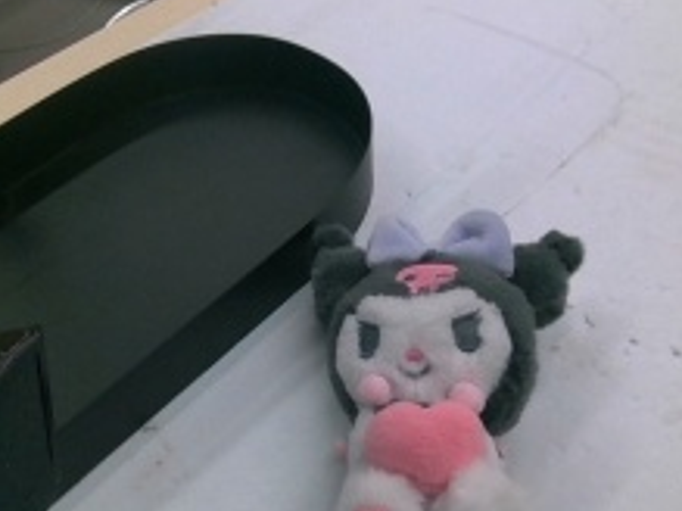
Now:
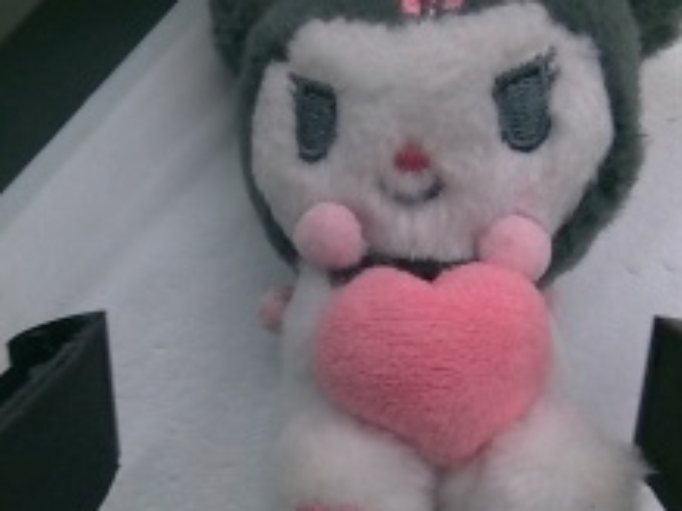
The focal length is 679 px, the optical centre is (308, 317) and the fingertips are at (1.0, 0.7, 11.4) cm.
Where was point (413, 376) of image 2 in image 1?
[412, 441]
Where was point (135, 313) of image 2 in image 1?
[255, 463]
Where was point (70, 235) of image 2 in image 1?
[218, 417]
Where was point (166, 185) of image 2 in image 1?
[278, 392]
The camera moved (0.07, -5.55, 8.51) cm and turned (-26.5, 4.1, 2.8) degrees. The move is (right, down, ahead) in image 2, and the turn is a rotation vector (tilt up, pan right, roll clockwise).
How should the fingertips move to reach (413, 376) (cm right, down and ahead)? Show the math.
Match in image 1: (412, 441)
Lens distortion: small
With the camera's turn undone = (412, 441) rotated by (26.5, -4.1, -2.8) degrees = (362, 116)
Disparity in y = 116 − 376 = -260 px
Pixels from centre = 116 − 317 = -201 px
Depth = (focal length × move down − pixels from centre × move ahead) ÷ disparity = (679 × (-5.55) − (-201) × 8.51) ÷ (-260) = (-3768.45 − (-1710.51)) ÷ (-260) = -2057.94 ÷ (-260) = 7.9 cm
Right of the camera = (x − centre x) × depth ÷ focal length = (413 − 308) × 7.9 ÷ 679 = 1.2 cm
Down from the camera = (y − centre y) × depth ÷ focal length = (376 − 317) × 7.9 ÷ 679 = 0.7 cm
From the fingertips = (right, down, depth) − fingertips = (1.2, 0.7, 7.9) − (1.0, 0.7, 11.4) = (0.2, 0.0, -3.5) cm
Between the fingers? maybe
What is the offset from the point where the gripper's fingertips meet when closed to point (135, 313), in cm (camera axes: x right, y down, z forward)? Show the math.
Match in image 1: (255, 463)
Lens distortion: small
With the camera's turn undone = (255, 463) rotated by (26.5, -4.1, -2.8) degrees = (204, 147)
Disparity in y = 147 − 313 = -166 px
Pixels from centre = 147 − 317 = -170 px
Depth = (focal length × move down − pixels from centre × move ahead) ÷ disparity = (679 × (-5.55) − (-170) × 8.51) ÷ (-166) = (-3768.45 − (-1446.7)) ÷ (-166) = -2321.75 ÷ (-166) = 14.0 cm
Right of the camera = (x − centre x) × depth ÷ focal length = (135 − 308) × 14.0 ÷ 679 = -3.6 cm
Down from the camera = (y − centre y) × depth ÷ focal length = (313 − 317) × 14.0 ÷ 679 = -0.1 cm
From the fingertips = (right, down, depth) − fingertips = (-3.6, -0.1, 14.0) − (1.0, 0.7, 11.4) = (-4.6, -0.8, 2.6) cm
Between the fingers? no
